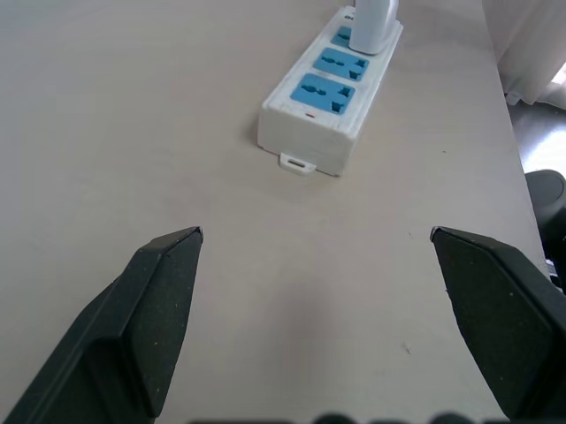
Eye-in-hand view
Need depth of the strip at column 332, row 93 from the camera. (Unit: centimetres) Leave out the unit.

21

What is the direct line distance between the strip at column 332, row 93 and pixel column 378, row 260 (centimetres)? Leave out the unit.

10

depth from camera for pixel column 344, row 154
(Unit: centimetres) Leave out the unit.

19

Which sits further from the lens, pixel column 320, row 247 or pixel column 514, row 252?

pixel column 320, row 247

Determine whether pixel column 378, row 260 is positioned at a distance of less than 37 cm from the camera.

Yes

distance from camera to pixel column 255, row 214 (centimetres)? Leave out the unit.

19

